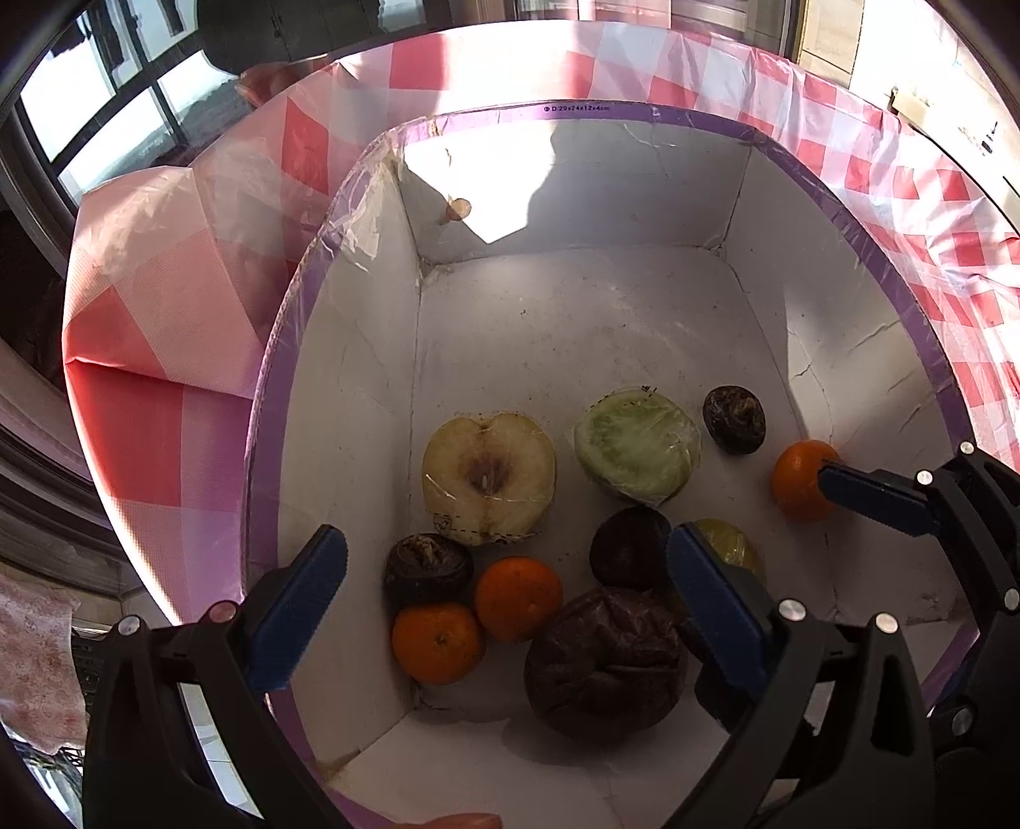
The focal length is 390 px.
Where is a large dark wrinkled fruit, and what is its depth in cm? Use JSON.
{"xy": [604, 671], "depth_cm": 11.3}
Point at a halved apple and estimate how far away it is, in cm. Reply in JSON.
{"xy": [490, 470], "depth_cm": 17.5}
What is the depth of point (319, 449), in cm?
13.0
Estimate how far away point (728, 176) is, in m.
0.202
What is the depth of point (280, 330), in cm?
11.5
